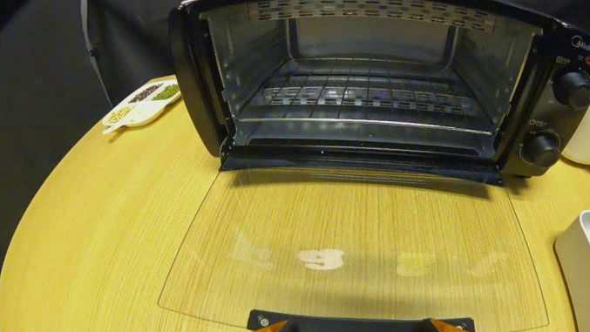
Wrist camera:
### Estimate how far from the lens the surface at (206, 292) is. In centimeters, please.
18.6 cm

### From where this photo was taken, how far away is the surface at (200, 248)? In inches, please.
8.6 in

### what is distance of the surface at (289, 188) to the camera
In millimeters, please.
251 mm

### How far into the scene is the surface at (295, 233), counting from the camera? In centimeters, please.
21.3 cm

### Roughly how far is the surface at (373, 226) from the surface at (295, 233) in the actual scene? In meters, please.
0.062 m

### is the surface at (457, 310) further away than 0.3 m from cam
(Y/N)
N

